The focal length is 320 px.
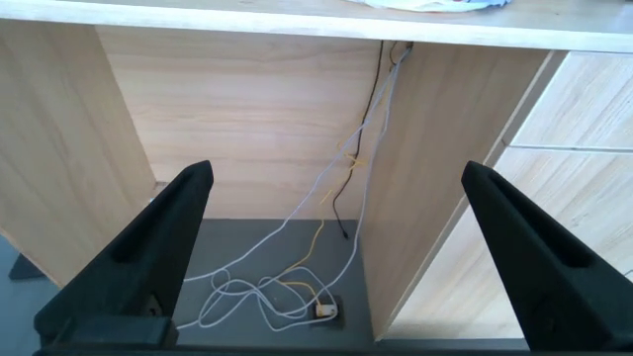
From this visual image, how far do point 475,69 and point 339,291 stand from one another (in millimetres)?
861

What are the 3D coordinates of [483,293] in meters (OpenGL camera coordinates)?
(0.378, -0.239, -0.788)

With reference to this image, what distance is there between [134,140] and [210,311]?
0.59 meters

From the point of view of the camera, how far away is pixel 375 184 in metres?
1.09

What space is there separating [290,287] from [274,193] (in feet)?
1.10

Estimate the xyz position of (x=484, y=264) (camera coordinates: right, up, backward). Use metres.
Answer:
(0.331, -0.151, -0.685)

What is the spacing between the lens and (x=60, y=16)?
29.9cm

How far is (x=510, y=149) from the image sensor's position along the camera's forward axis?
0.45 meters

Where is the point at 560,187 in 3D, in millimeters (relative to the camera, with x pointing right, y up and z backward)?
(359, 4, -509)

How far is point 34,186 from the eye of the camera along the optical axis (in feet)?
2.04

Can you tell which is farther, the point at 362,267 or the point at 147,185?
the point at 362,267

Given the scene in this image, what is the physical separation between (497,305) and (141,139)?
1091 millimetres

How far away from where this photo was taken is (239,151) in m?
1.08

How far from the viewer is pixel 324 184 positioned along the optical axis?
120.3cm

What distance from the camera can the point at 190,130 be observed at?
100.7 centimetres

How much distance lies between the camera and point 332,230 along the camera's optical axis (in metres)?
1.31

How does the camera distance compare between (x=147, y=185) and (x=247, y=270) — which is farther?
(x=247, y=270)

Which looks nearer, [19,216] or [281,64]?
[19,216]

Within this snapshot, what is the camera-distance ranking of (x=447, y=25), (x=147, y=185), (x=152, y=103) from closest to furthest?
1. (x=447, y=25)
2. (x=152, y=103)
3. (x=147, y=185)

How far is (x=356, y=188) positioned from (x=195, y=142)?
1.860 feet

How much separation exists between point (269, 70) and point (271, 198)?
0.50 m

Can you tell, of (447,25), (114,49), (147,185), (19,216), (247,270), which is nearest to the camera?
(447,25)

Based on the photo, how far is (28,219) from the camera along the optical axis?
0.61m
